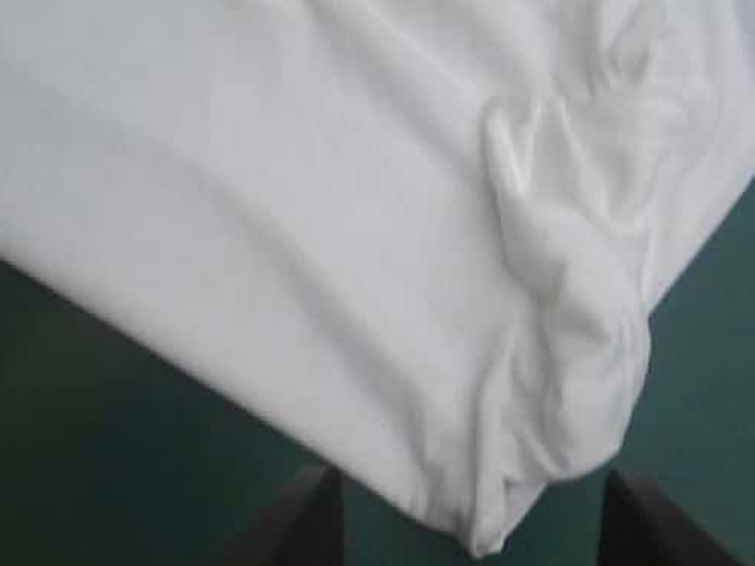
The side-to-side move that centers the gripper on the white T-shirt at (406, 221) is 2.5 centimeters to the left.
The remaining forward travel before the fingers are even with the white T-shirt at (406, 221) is 19.5 centimeters.
